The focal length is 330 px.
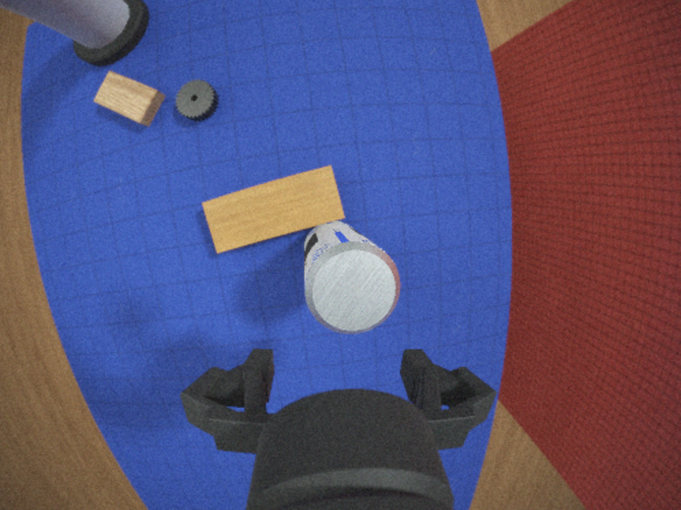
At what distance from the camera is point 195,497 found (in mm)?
351

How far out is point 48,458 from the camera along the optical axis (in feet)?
3.287

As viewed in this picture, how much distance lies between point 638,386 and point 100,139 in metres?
0.795

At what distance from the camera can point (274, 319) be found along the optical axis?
31.1 centimetres

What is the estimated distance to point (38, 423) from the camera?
3.144 feet

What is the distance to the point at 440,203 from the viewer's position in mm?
307

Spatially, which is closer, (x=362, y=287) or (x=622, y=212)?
(x=362, y=287)

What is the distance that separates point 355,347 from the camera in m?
0.326

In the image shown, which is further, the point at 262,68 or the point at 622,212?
the point at 622,212

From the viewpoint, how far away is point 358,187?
0.295m

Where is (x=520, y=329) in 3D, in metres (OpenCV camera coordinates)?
(0.448, 0.176, 0.711)

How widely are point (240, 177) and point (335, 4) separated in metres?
0.200

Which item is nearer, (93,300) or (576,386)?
(93,300)

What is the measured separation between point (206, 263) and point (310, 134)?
15.5 cm

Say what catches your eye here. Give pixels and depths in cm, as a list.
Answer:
- can (348, 280): 17.1 cm
- block (273, 209): 26.0 cm
- gear (191, 98): 24.6 cm

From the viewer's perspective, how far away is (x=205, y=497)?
13.86 inches

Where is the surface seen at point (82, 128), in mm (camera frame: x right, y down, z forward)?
(-265, -138, 249)

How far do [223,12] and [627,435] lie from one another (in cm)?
80.9
